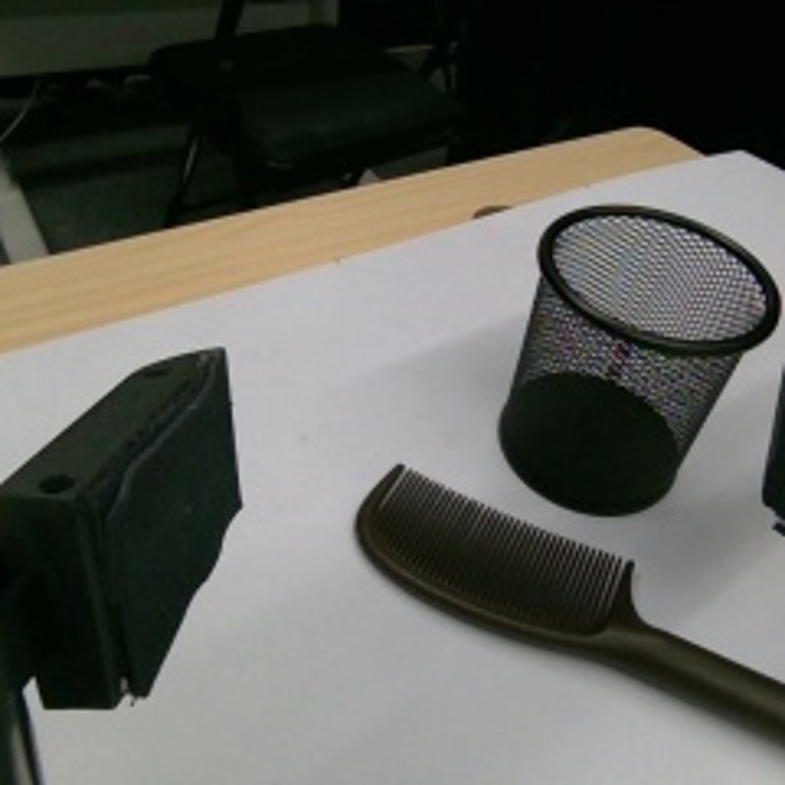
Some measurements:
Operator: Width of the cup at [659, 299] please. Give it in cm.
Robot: Looks like 7.5 cm.
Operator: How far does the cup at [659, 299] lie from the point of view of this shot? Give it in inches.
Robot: The depth is 12.1 in.
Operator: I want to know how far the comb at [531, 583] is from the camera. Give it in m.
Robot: Close to 0.267 m.
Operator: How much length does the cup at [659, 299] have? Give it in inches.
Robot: Estimated 5.0 in.
